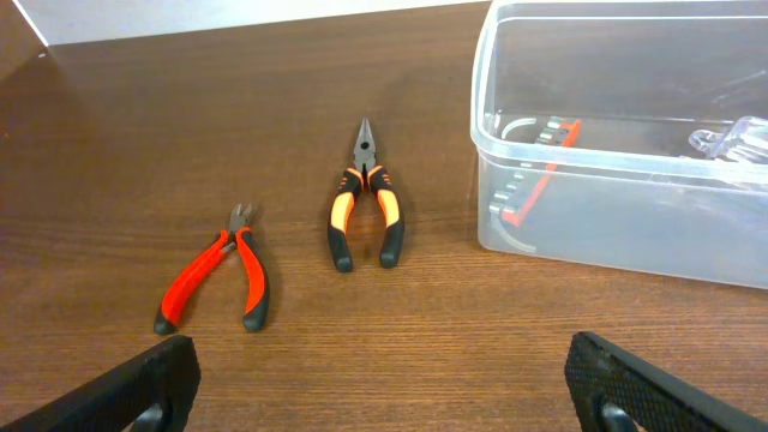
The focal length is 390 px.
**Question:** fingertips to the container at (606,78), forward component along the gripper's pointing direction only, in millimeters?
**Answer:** About 265 millimeters along the axis.

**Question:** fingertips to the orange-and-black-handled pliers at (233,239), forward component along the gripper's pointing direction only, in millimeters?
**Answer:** About 179 millimeters along the axis.

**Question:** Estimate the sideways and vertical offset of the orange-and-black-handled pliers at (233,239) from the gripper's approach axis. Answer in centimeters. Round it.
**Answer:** Go 11 centimeters to the left and 7 centimeters down.

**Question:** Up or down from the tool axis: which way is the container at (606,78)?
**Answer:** In the gripper frame, the vertical direction toward the container at (606,78) is up.

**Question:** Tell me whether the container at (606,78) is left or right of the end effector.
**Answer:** Right, no doubt.

